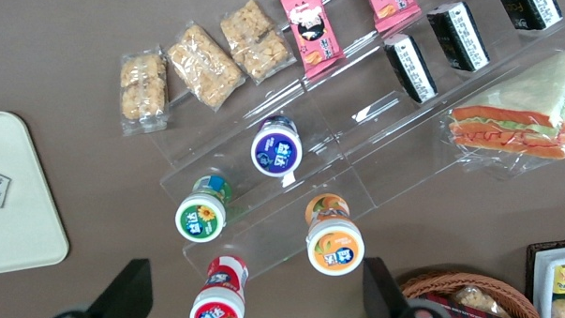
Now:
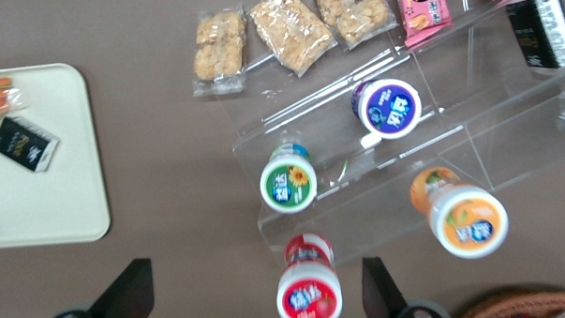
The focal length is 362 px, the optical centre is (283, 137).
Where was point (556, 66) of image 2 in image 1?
[419, 101]
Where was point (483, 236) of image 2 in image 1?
[346, 259]
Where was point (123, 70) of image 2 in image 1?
[59, 112]
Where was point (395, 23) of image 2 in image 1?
[294, 59]
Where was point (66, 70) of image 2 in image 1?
[6, 117]
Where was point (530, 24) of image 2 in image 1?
[396, 66]
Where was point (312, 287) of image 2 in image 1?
[216, 309]
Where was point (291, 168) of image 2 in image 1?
[199, 207]
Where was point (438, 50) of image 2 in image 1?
[342, 73]
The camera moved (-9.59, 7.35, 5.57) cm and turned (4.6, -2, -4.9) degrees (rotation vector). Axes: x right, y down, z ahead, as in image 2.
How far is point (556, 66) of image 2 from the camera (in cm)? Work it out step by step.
Same point in image 1: (419, 101)
Lens distortion: small
Without the rotation = (419, 101) rotated by (-4.6, 2, 4.9) degrees = (434, 142)
Parallax in x = 434 - 556 = -122 px
Pixels from centre = 434 - 283 = 151 px
Depth = (focal length * move right - pixels from centre * move ahead) / parallax = (362 * (-9.59) - 151 * 5.57) / (-122) = (-3471.58 - 841.07) / (-122) = -4312.65 / (-122) = 35.3 cm
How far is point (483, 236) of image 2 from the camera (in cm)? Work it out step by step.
Same point in image 1: (346, 259)
Lens distortion: small
Without the rotation = (346, 259) rotated by (-4.6, 2, 4.9) degrees = (349, 299)
Parallax in x = 349 - 483 = -134 px
Pixels from centre = 349 - 283 = 66 px
Depth = (focal length * move right - pixels from centre * move ahead) / parallax = (362 * (-9.59) - 66 * 5.57) / (-134) = (-3471.58 - 367.62) / (-134) = -3839.2 / (-134) = 28.7 cm
